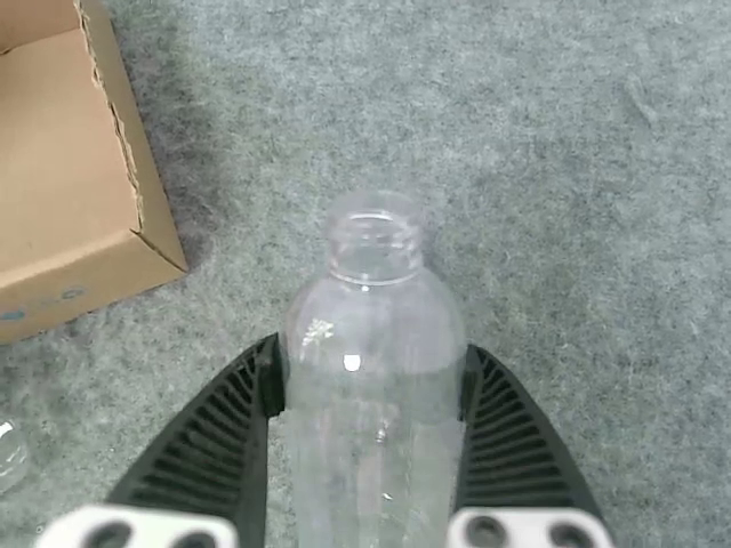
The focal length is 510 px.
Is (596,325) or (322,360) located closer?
(322,360)

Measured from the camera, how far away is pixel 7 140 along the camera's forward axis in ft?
0.85

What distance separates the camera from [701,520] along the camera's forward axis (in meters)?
0.20

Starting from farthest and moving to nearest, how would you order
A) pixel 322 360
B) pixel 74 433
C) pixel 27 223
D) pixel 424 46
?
pixel 424 46
pixel 27 223
pixel 74 433
pixel 322 360

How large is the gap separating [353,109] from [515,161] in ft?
0.28

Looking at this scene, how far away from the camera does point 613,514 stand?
0.21 meters

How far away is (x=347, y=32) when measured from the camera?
277 millimetres

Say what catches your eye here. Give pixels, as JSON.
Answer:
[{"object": "uncapped bottle", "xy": [371, 321]}]

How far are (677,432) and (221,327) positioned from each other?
20.0cm

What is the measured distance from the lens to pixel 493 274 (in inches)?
9.28

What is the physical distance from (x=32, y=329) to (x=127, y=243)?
0.243ft

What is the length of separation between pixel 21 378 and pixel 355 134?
0.616 feet

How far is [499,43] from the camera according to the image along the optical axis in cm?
27.4

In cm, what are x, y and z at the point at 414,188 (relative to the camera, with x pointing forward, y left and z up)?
(24.9, -1.8, 4.2)

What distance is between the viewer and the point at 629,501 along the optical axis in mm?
207

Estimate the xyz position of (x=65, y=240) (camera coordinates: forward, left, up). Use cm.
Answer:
(24.2, 14.6, 1.6)

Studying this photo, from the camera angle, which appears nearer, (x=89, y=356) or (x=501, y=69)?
(x=89, y=356)

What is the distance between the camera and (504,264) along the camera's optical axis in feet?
0.78
